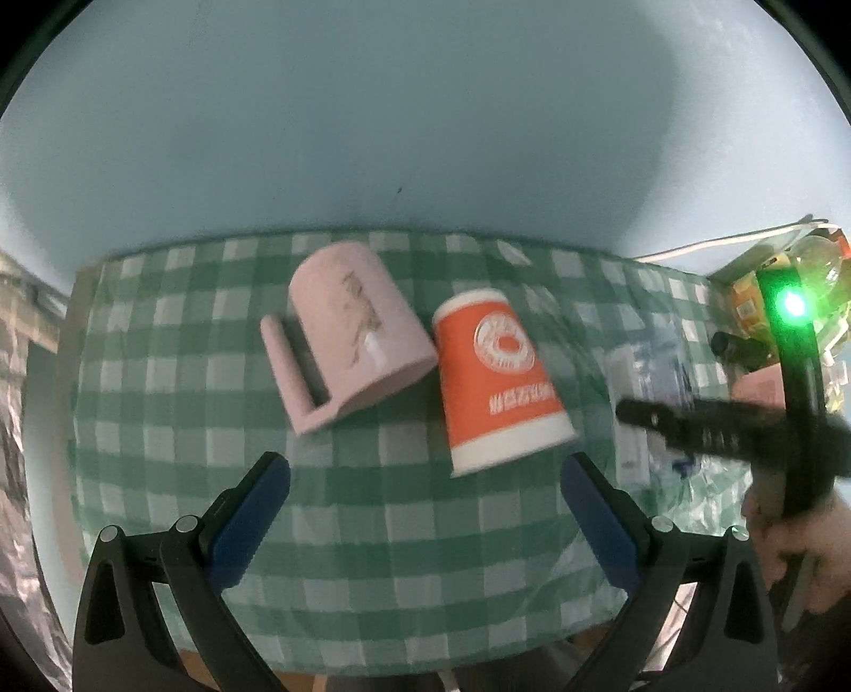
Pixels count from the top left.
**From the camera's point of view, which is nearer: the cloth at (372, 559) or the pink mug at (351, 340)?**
The pink mug.

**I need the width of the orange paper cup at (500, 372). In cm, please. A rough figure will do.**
6 cm.

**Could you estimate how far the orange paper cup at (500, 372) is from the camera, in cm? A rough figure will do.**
18 cm.

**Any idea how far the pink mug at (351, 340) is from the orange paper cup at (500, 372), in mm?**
85 mm.

